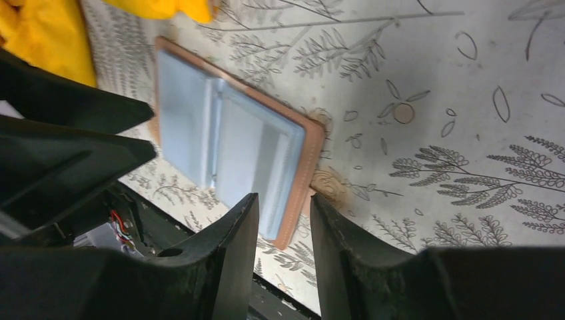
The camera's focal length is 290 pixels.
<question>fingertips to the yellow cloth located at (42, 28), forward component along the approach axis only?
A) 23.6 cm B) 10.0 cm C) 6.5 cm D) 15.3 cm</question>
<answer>A</answer>
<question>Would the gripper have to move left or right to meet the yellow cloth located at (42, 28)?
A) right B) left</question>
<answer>B</answer>
